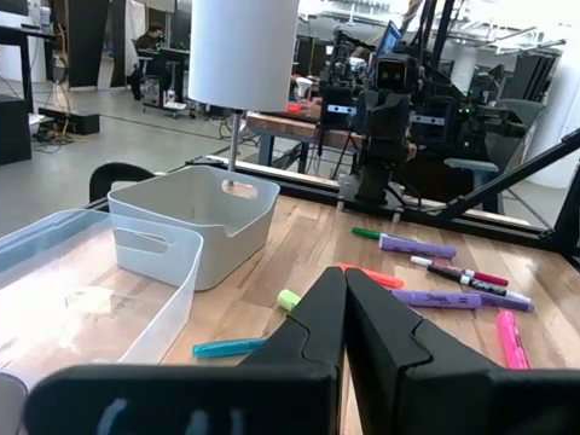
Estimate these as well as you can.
Point (x=364, y=393) lies at roughly 8.0 centimeters from the camera.
Of point (x=552, y=290) and point (x=219, y=123), the one sitting further away is point (x=219, y=123).
Of point (x=207, y=332) and point (x=474, y=259), the shallower in depth is point (x=207, y=332).
Point (x=570, y=344) sits 40.9 centimeters from the camera.
Measured in 3D, the distance from point (x=207, y=332) to point (x=552, y=290) is 48.4 centimeters.
Along the camera's viewing axis, point (x=170, y=91) is 470.5 centimeters out.
The actual distance between point (x=570, y=344) and point (x=364, y=393) is close to 45.4 centimeters.
The direct distance between point (x=474, y=259) and point (x=219, y=123) works out to 442.8 centimeters.
